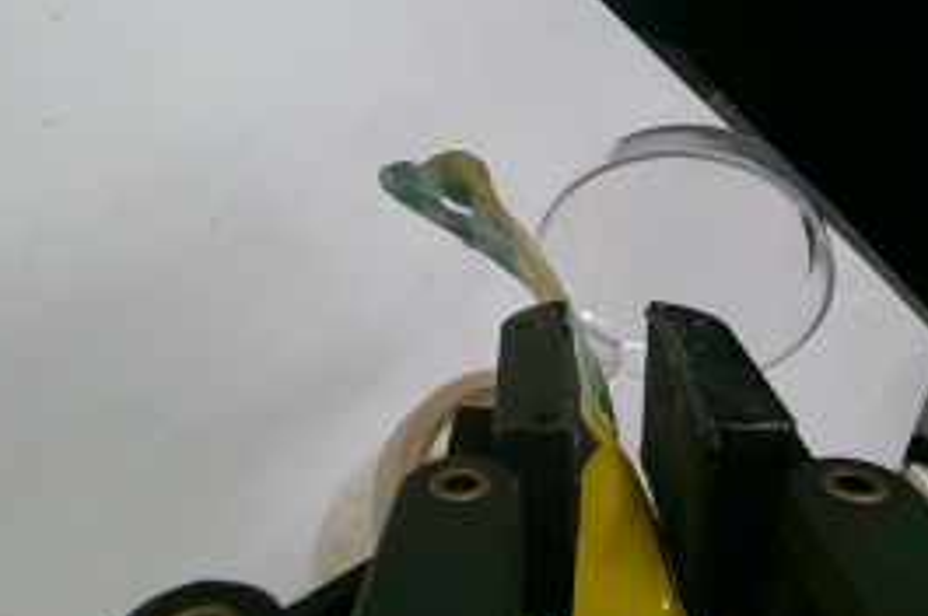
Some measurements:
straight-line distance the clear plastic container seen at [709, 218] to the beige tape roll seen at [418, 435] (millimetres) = 98
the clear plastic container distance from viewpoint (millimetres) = 198
